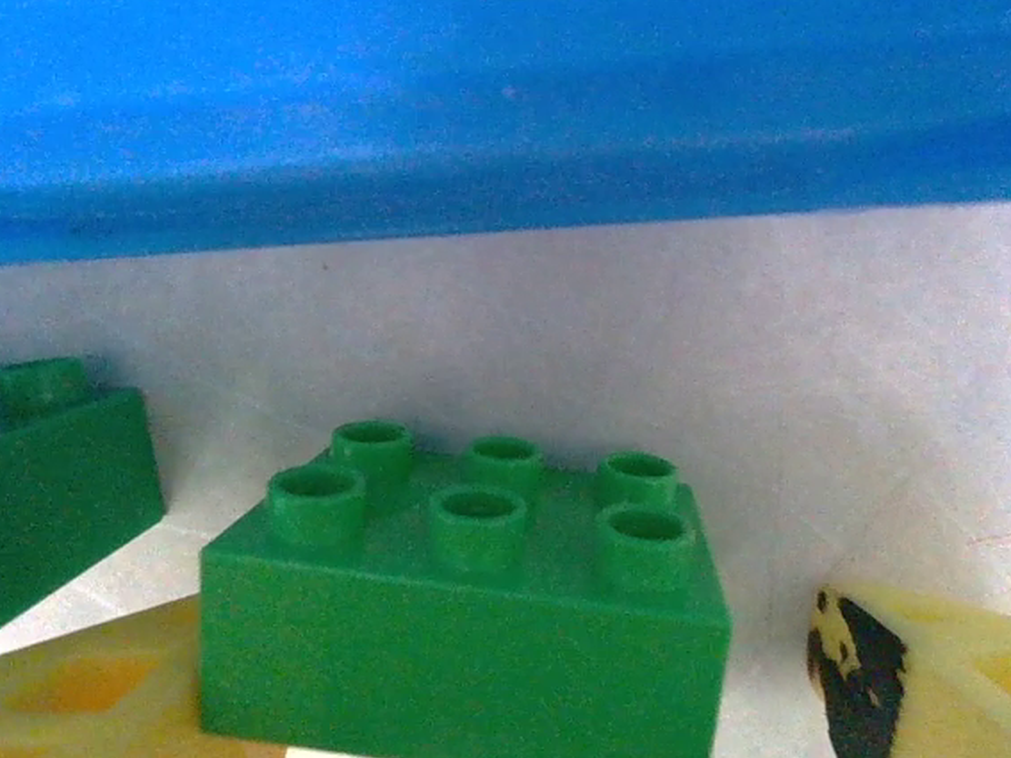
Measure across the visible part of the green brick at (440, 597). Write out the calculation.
Real size ≈ 4.7 cm
Opposite edges: (202, 568), (729, 634)
Size in pixels = √((729 - 202)² + (634 - 568)²) = 531 px
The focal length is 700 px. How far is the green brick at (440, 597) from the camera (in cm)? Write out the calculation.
Distance = focal length · real size / size in pixels = 700 · 4.7 / 531 = 6.2 cm
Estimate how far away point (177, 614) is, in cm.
7.8
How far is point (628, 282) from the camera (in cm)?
8.5
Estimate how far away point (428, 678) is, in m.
0.06
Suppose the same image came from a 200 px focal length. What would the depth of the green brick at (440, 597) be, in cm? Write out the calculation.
Distance = focal length · real size / size in pixels = 200 · 4.7 / 531 = 1.8 cm
